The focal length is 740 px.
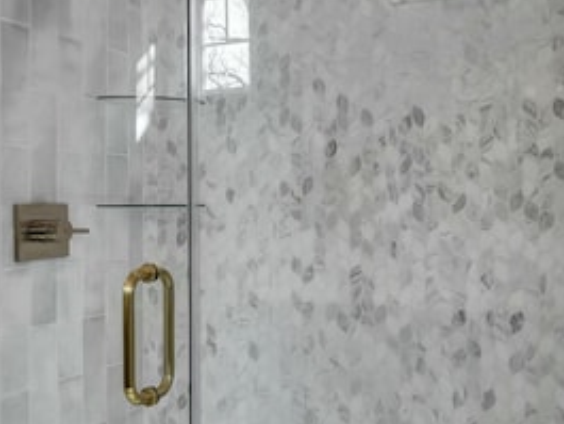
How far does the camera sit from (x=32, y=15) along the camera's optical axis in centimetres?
126

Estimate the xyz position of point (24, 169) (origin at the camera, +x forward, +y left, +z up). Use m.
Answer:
(1.27, 0.45, 0.07)

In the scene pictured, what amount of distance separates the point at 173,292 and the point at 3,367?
37 centimetres

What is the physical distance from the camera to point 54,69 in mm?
1240

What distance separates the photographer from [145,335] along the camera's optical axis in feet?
3.91

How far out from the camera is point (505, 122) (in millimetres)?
1079

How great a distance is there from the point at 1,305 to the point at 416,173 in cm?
75

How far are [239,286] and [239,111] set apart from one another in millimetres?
279

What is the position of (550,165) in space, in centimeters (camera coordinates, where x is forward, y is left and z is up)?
(105, -37, 6)

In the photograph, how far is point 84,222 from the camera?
1.22 m

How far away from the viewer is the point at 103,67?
1190mm

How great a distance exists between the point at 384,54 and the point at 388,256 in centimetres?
31

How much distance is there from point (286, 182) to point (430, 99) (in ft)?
0.84

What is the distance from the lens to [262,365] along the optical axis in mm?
1206

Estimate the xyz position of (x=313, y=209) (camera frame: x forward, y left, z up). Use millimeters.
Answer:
(1174, -49, 3)

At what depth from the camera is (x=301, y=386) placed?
3.93ft

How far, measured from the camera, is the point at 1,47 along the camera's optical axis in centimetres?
130

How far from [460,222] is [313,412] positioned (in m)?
0.38
